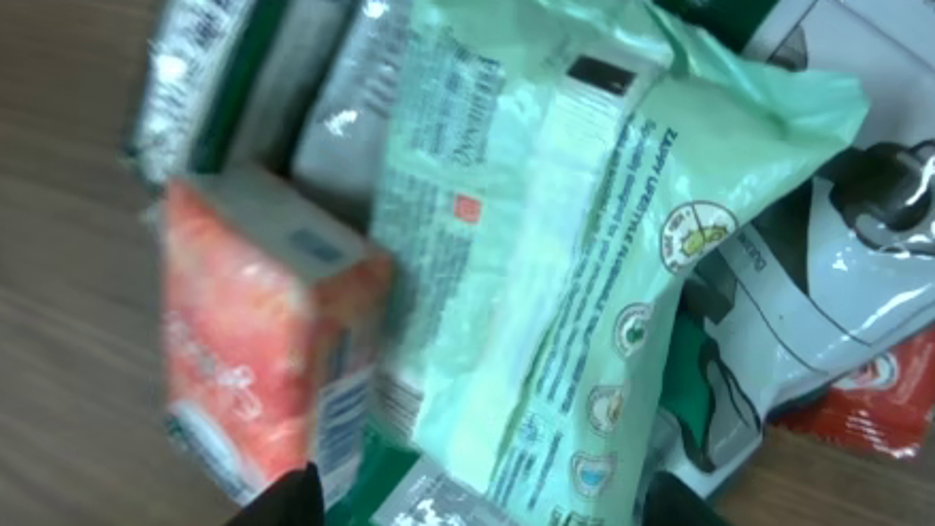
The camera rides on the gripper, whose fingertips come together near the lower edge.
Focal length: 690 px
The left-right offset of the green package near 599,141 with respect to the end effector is 2 cm right.
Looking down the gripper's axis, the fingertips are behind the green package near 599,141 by 3 cm.
